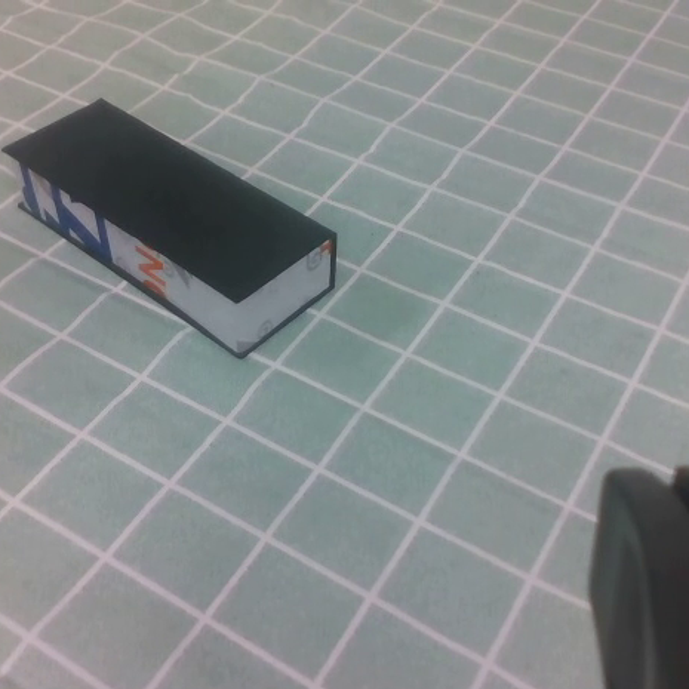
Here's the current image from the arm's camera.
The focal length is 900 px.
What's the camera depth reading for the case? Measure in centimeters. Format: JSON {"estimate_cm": 43.4}
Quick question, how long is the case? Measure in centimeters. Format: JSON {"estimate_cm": 17.3}
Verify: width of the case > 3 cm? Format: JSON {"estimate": true}
